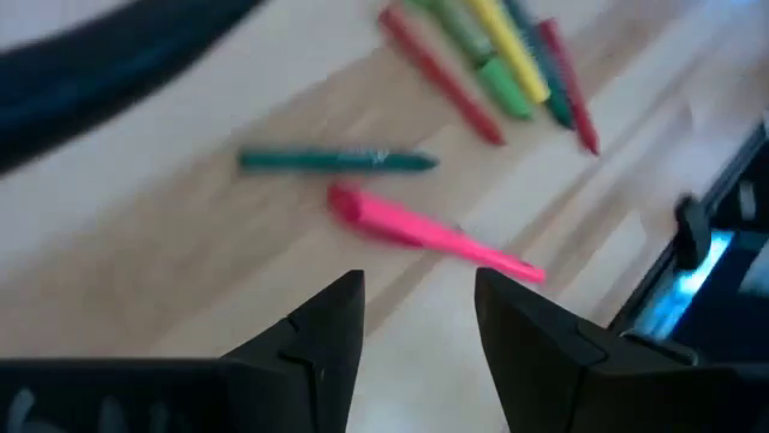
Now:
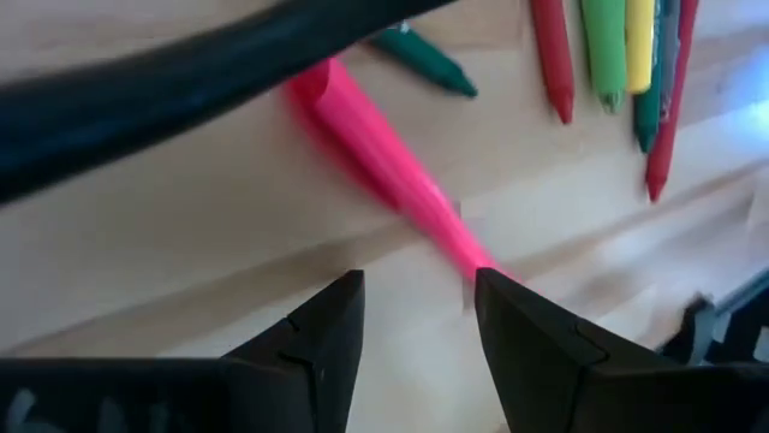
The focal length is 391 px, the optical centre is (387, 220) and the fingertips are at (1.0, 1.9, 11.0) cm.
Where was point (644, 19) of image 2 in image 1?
[523, 62]
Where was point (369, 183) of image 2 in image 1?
[401, 242]
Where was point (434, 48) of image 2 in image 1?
[400, 154]
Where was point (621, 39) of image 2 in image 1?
[513, 82]
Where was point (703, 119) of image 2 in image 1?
[605, 85]
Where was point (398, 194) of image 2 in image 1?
[421, 240]
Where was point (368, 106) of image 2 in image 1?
[381, 204]
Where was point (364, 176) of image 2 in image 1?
[398, 240]
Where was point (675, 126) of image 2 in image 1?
[584, 102]
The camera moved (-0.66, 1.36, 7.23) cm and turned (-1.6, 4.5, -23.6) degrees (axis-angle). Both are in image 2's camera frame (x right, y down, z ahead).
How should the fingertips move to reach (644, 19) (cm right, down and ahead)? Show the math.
In image 1: (523, 62)
Lens distortion: small
Corrected for the turn = (523, 62) rotated by (1.6, -4.5, 23.6) degrees = (544, 115)
Disparity in x = 544 - 644 = -100 px
Pixels from centre = 544 - 387 = 157 px
Depth = (focal length × move right - pixels from centre × move ahead) / disparity = (391 × (-0.66) - 157 × 7.23) / (-100) = (-258.06 - 1135.11) / (-100) = -1393.17 / (-100) = 13.9 cm
Right of the camera ≈ 9.3 cm
Down from the camera ≈ -7.2 cm
From the fingertips = (right, down, depth) - fingertips = (9.3, -7.2, 13.9) - (1.0, 1.9, 11.0) = (8.3, -9.1, 2.9) cm
Between the fingers? no
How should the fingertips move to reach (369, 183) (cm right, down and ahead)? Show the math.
In image 1: (401, 242)
Lens distortion: small
Corrected for the turn = (401, 242) rotated by (1.6, -4.5, 23.6) degrees = (363, 229)
Disparity in y = 229 - 183 = 46 px
Pixels from centre = 229 - 220 = 9 px
Depth = (focal length × move down - pixels from centre × move ahead) / disparity = (391 × 1.36 - 9 × 7.23) / 46 = (531.76 - 65.07) / 46 = 466.69 / 46 = 10.1 cm
Right of the camera = (x - centre x) × depth / focal length = (369 - 387) × 10.1 / 391 = -0.5 cm
Down from the camera = (y - centre y) × depth / focal length = (183 - 220) × 10.1 / 391 = -1.0 cm
From the fingertips = (right, down, depth) - fingertips = (-0.5, -1.0, 10.1) - (1.0, 1.9, 11.0) = (-1.5, -2.9, -0.9) cm
Between the fingers? no
